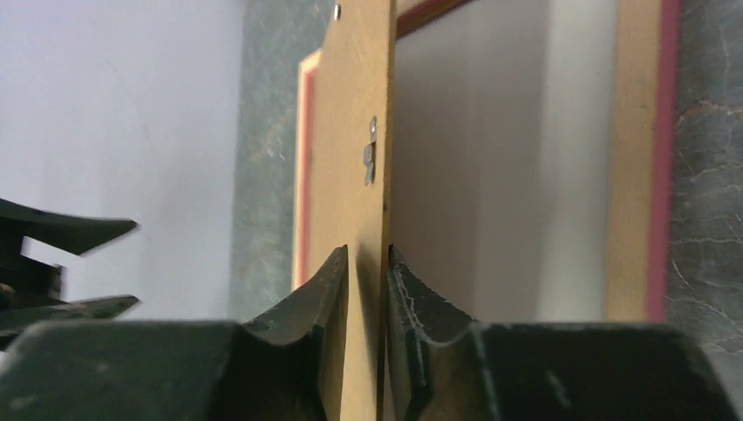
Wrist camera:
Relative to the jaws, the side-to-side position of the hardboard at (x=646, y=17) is 0.12 meters to the right.
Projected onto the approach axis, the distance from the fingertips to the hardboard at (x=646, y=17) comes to 0.08 meters.
